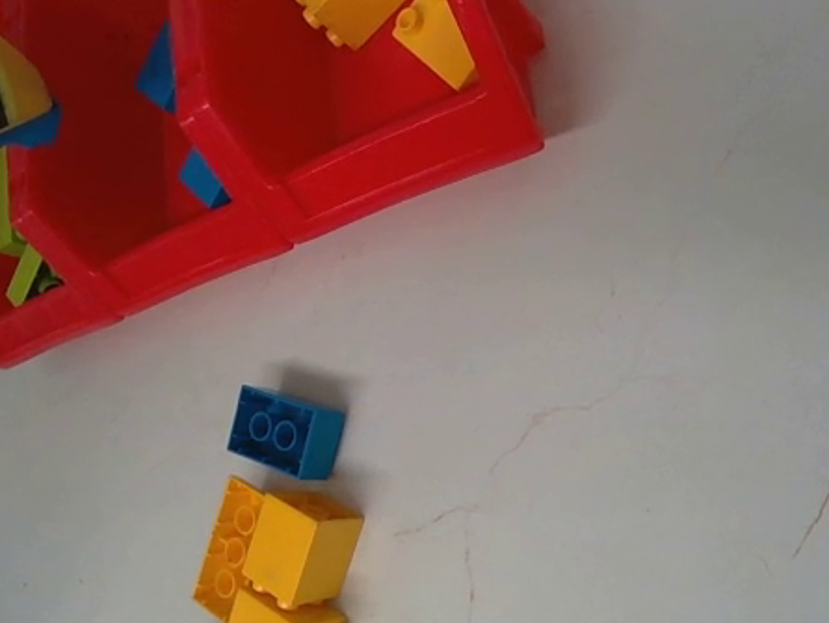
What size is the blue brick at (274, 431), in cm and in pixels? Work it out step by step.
Physical span ≈ 5.2 cm
Edge pixels: (233, 421), (339, 449)
Apparent span = √((339 - 233)² + (449 - 421)²) = 110 px
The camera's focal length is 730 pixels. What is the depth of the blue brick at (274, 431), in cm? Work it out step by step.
Depth = focal length · physical span / apparent span = 730 · 5.2 / 110 = 34.5 cm
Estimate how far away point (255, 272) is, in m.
0.369
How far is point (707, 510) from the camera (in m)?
0.250
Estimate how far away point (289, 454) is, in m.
0.325
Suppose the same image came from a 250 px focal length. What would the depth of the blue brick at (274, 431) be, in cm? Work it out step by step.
Depth = focal length · physical span / apparent span = 250 · 5.2 / 110 = 11.8 cm
